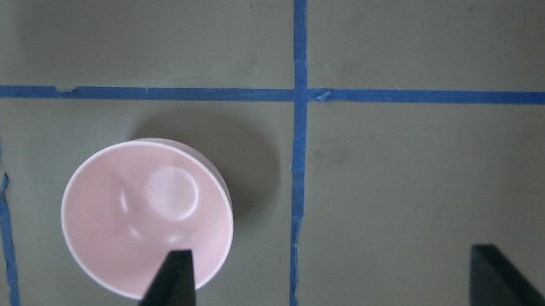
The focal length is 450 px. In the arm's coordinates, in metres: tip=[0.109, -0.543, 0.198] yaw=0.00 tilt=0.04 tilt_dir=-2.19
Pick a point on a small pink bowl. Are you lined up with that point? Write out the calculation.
Small pink bowl: at (147, 197)
Spot straight below the gripper: (318, 135)
Error right in the image ≈ -0.138 m
Error up in the image ≈ -0.049 m
Image right, in the arm's axes = (cos(yaw), sin(yaw)) = (cos(0.00), sin(0.00)) = (1.000, 0.000)
Image up, in the arm's axes = (-sin(yaw), cos(yaw)) = (0.000, 1.000)
Move = error right × image right + error up × image up = -0.138 × (1.000, 0.000) + (-0.049) × (0.000, 1.000) = (-0.138, -0.049) m
New position = tip + move = (0.109, -0.543) + (-0.138, -0.049) = (-0.029, -0.592) m
Distance to move = √((-0.138)² + (-0.049)²) = 0.146 m
Lined up (within 0.02 m)? 0.146 ≥ 0.02, so no
